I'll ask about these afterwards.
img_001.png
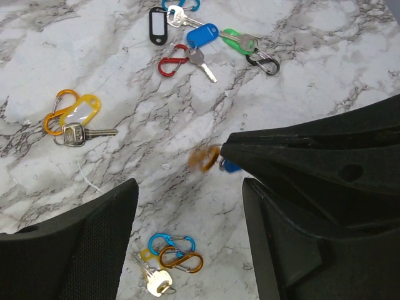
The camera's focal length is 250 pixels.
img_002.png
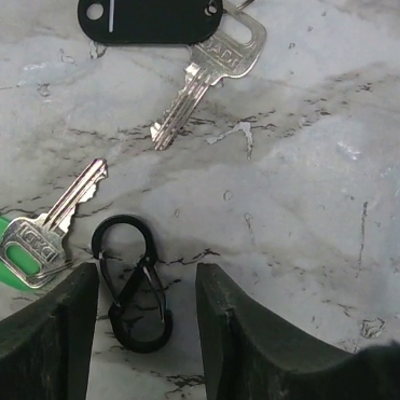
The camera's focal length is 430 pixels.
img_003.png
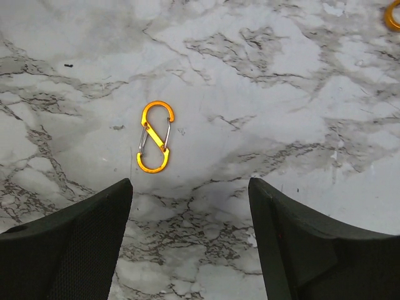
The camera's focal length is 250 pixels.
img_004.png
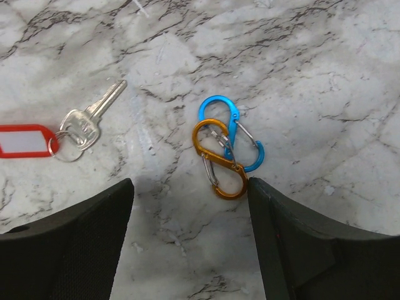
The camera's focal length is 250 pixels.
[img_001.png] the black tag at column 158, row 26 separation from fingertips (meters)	0.235
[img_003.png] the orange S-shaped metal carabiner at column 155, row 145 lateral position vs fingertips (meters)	0.026 to the left
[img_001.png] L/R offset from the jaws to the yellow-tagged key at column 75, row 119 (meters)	0.124 to the left
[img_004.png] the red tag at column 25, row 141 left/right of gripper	left
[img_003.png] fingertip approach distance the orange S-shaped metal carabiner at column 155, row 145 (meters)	0.037
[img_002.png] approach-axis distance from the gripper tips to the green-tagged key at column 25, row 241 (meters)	0.013
